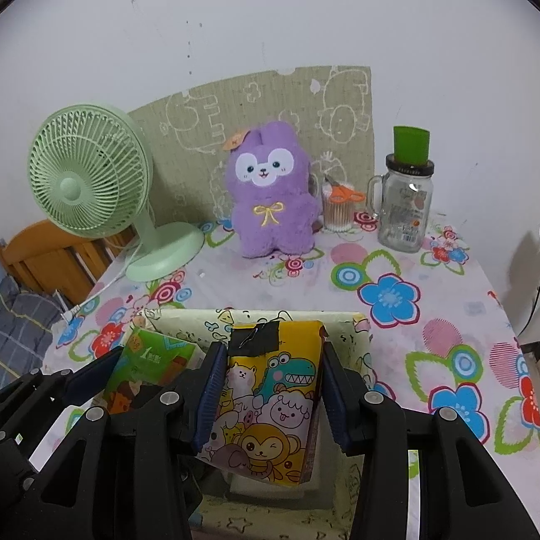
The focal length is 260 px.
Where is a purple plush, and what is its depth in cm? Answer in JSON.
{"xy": [273, 214], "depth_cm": 36.0}
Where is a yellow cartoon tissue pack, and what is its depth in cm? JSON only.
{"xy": [264, 426], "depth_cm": 9.3}
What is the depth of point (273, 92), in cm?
33.9
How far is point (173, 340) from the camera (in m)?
0.138
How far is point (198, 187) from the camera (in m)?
0.481
